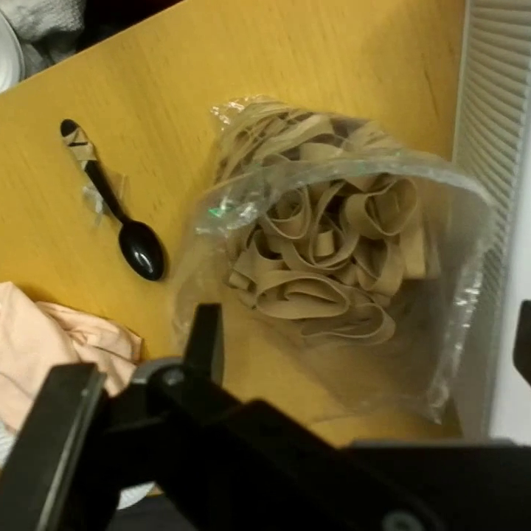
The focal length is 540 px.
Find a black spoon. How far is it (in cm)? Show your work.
Pixel: (139, 244)
Edges: (64, 119), (159, 278)
Apparent span = sqrt((159 - 64)**2 + (278 - 119)**2) = 185 px
Real span ~ 15.7 cm
Distance = focal length * real span / apparent span = 540 * 15.7 / 185 = 45.8 cm
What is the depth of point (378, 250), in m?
0.29
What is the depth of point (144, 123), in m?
0.45
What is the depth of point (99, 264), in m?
0.51
